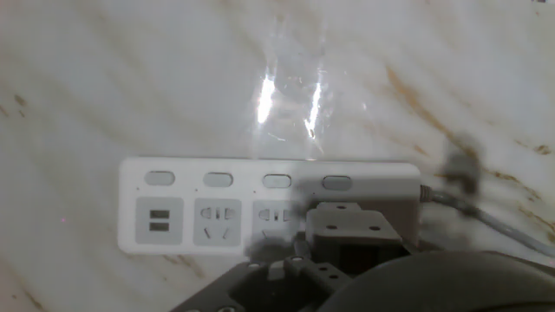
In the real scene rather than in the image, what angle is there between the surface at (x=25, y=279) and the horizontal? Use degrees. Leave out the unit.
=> 0
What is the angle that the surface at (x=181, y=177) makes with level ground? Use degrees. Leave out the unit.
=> 1
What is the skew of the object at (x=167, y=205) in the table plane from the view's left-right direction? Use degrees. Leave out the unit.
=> 0
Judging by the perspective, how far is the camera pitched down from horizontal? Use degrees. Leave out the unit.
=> 85
